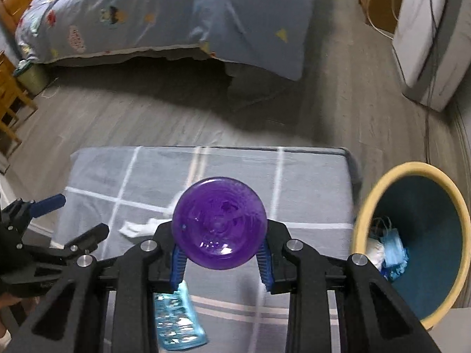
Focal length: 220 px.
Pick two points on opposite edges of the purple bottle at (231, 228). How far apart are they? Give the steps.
Actual span: about 3.7 cm
Opposite edges: (177, 202), (261, 243)
Apparent span = sqrt((261 - 177)^2 + (243 - 202)^2) = 93 px
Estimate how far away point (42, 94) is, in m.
1.10
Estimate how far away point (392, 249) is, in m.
0.31
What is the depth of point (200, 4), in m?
0.44
